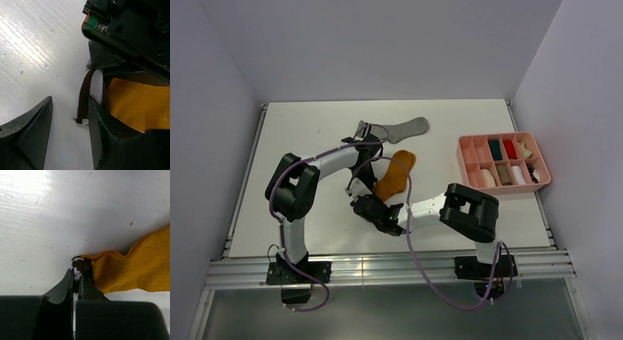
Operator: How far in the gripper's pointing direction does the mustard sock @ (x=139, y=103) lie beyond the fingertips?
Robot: 1.1 cm
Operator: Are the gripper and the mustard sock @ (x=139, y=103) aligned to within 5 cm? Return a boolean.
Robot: False
